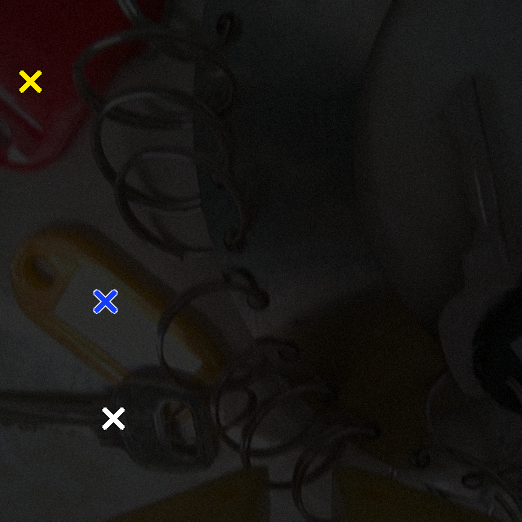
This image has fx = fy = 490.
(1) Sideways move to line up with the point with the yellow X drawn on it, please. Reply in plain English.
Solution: 4.6 centimeters left, more or less.
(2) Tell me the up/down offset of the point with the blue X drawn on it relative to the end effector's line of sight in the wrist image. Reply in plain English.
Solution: Move 3.0 centimeters up.
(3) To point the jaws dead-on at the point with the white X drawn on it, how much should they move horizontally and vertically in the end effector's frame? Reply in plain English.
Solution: Move 4.2 centimeters left and 0.3 centimeters up.
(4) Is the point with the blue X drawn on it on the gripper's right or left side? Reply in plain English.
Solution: Should be left.
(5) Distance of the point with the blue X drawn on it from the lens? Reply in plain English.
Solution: Close to 9.8 centimeters.
